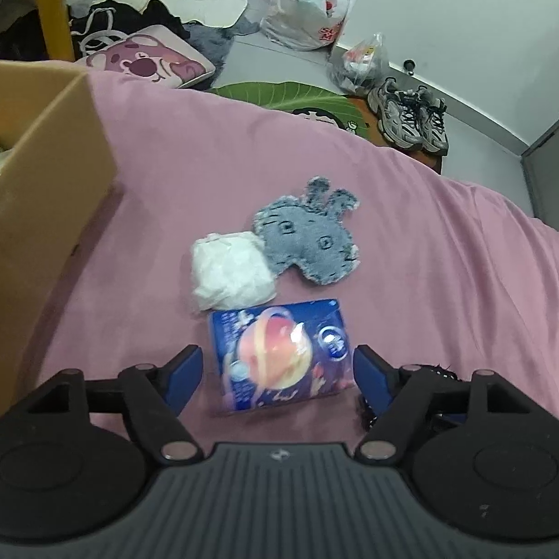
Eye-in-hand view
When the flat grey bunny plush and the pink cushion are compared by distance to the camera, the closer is the flat grey bunny plush.
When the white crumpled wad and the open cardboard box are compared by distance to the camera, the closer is the open cardboard box.
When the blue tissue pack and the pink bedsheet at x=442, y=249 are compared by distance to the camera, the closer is the blue tissue pack.
